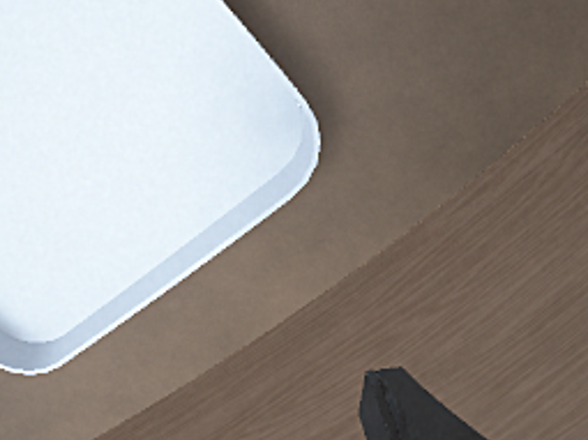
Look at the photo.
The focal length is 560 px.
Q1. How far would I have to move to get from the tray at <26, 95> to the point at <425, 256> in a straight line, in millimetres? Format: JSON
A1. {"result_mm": 648}

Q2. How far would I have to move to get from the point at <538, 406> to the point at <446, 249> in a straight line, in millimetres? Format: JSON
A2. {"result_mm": 289}

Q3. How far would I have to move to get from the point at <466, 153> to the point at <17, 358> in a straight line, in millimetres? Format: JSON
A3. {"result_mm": 244}

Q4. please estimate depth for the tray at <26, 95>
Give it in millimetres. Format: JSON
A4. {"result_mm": 209}

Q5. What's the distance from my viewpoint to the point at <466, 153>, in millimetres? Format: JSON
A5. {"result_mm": 263}

